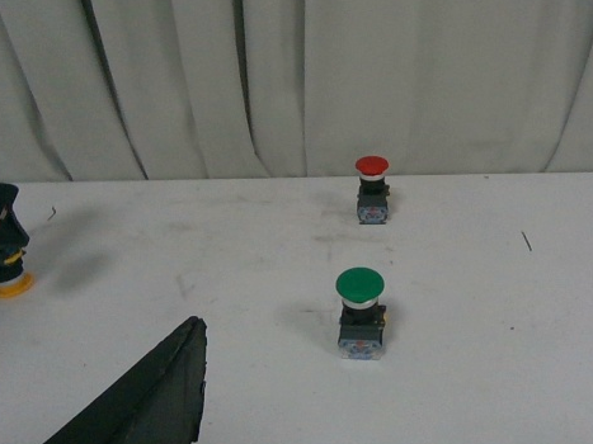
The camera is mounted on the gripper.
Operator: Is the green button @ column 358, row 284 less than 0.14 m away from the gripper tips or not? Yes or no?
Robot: No
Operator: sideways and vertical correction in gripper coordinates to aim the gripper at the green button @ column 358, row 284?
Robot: Left: 0.004 m / down: 0.192 m
